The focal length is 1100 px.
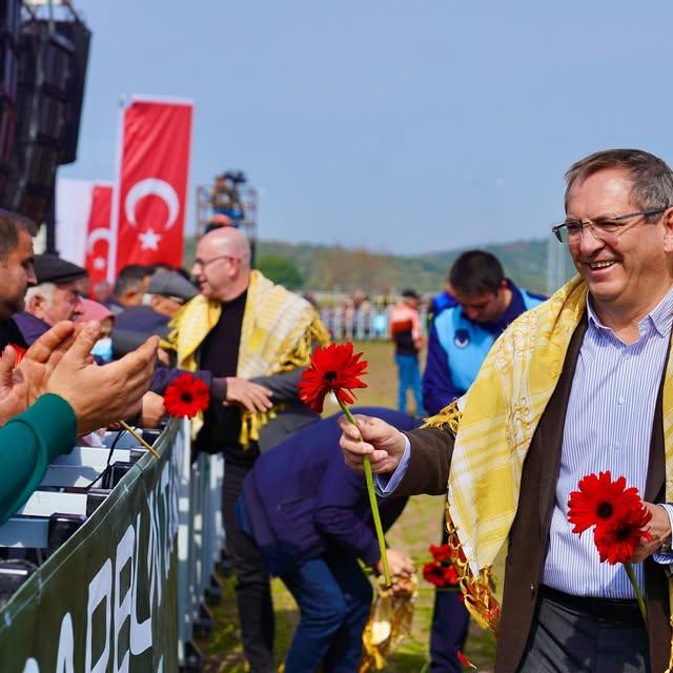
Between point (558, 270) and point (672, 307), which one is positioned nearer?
point (672, 307)

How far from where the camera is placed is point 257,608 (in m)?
5.29

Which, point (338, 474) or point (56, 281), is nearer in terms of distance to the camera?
point (338, 474)

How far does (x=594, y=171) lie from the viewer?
8.66 feet

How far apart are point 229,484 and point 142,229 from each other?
6.73 metres

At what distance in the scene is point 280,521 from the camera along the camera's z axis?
4.53 meters

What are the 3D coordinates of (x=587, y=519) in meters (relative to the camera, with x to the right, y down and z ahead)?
(0.52, 0.38, 2.28)

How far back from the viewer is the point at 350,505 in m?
4.36

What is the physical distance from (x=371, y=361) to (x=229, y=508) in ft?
91.3

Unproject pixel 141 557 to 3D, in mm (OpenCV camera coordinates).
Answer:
(-507, 575, 2852)

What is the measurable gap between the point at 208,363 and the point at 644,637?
147 inches

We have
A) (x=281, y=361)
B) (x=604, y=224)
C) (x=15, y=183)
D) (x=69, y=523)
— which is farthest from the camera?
(x=15, y=183)

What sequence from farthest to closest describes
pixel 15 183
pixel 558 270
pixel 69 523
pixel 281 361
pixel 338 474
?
pixel 15 183 > pixel 558 270 > pixel 281 361 > pixel 338 474 > pixel 69 523

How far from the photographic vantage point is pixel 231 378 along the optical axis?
5.71 meters

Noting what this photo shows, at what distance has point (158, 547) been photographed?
332cm

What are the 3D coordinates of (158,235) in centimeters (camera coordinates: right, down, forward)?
(-195, -111, 1203)

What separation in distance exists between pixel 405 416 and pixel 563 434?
1.78m

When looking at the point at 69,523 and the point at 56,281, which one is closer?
the point at 69,523

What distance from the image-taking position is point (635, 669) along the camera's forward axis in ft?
8.44

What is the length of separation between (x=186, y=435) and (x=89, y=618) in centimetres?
369

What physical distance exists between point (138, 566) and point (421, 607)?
14.5 feet

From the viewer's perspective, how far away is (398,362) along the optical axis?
16844mm

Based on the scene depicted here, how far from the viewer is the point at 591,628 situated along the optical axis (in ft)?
8.61
